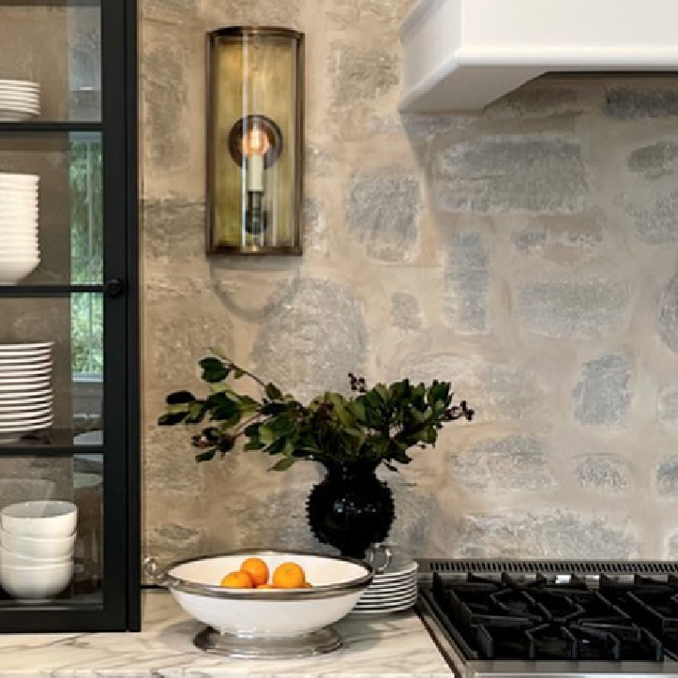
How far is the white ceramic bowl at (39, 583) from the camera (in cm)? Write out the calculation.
Endpoints: (0, 580), (72, 577)
Actual size ≈ 12.1 cm
Apparent size = sqrt((72 - 0)^2 + (580 - 577)^2) = 72 px
Focal length ≈ 1430 px
Depth = focal length * actual size / apparent size = 1430 * 12.1 / 72 = 240.3 cm
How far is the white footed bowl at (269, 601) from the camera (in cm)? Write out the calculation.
Endpoints: (164, 582), (363, 593)
Actual size ≈ 30.9 cm
Apparent size = sqrt((363 - 164)^2 + (593 - 582)^2) = 199 px
Depth = focal length * actual size / apparent size = 1430 * 30.9 / 199 = 222.0 cm
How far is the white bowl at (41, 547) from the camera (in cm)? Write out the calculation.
Endpoints: (0, 548), (74, 547)
Actual size ≈ 12.7 cm
Apparent size = sqrt((74 - 0)^2 + (548 - 547)^2) = 74 px
Depth = focal length * actual size / apparent size = 1430 * 12.7 / 74 = 245.4 cm
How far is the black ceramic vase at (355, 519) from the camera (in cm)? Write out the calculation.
Endpoints: (351, 468), (351, 558)
Actual size ≈ 15.7 cm
Apparent size = 558 - 468 = 90 px
Depth = focal length * actual size / apparent size = 1430 * 15.7 / 90 = 249.5 cm
